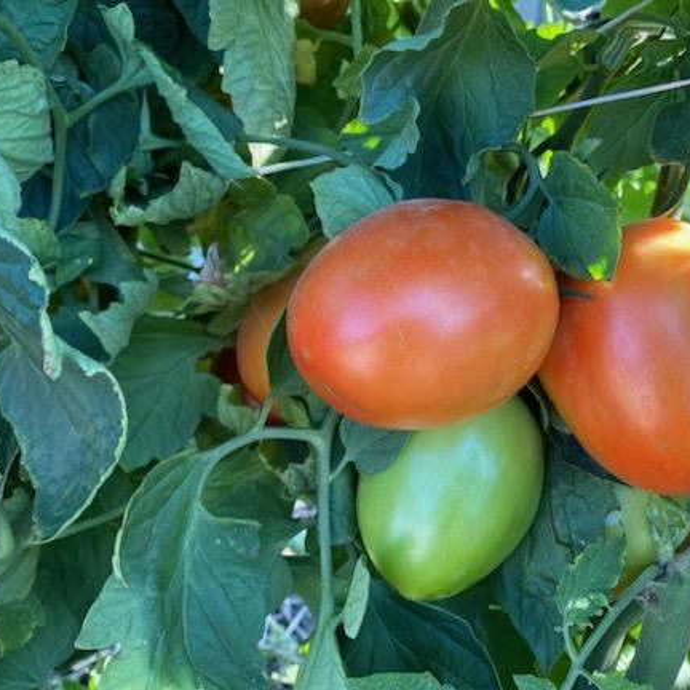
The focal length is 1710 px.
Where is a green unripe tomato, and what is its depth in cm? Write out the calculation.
Pixel: (452, 502)
Opposite edges: (380, 574), (534, 422)
Span in the image = √((534 - 380)² + (574 - 422)²) = 216 px
Actual span ≈ 5.8 cm
Depth = focal length · actual span / span in the image = 1710 · 5.8 / 216 = 45.9 cm
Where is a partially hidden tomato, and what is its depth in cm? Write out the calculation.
Pixel: (665, 360)
Opposite edges: (662, 491), (668, 219)
Span in the image = √((668 - 662)² + (491 - 219)²) = 272 px
Actual span ≈ 6.8 cm
Depth = focal length · actual span / span in the image = 1710 · 6.8 / 272 = 42.8 cm
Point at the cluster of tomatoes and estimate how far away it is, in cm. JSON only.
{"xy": [471, 363], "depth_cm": 41.9}
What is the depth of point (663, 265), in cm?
43.2
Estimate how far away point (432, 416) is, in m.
0.43
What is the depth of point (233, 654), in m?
0.46
